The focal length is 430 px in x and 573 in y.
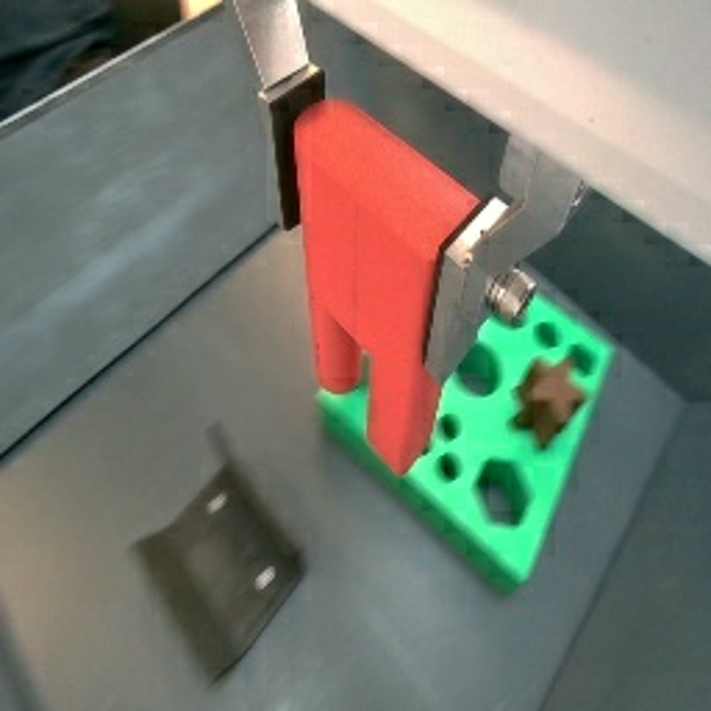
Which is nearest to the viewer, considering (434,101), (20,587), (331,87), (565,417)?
(565,417)

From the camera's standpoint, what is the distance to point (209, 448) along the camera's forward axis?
1.539ft

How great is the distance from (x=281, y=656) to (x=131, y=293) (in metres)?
0.348

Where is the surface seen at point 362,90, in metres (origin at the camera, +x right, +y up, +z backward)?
(0.023, 0.304, -0.659)

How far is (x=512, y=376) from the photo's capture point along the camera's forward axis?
0.455 metres

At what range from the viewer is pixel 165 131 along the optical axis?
524mm

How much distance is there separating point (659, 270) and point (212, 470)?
20.38 inches

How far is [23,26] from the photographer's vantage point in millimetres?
772

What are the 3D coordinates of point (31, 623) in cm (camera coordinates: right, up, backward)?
(-29.2, -18.6, -39.7)

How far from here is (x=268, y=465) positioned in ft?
1.518

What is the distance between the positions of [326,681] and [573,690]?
0.213 m

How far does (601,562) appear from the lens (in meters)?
0.428

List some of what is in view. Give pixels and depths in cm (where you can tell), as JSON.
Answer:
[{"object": "red block", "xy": [376, 265]}, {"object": "board", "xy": [495, 506], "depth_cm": 44.5}]

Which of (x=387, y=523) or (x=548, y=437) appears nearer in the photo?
(x=548, y=437)

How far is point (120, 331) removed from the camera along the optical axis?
0.507m

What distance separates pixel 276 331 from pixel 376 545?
8.82 inches

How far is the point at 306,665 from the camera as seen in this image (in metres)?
0.388

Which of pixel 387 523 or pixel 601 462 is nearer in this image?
pixel 387 523
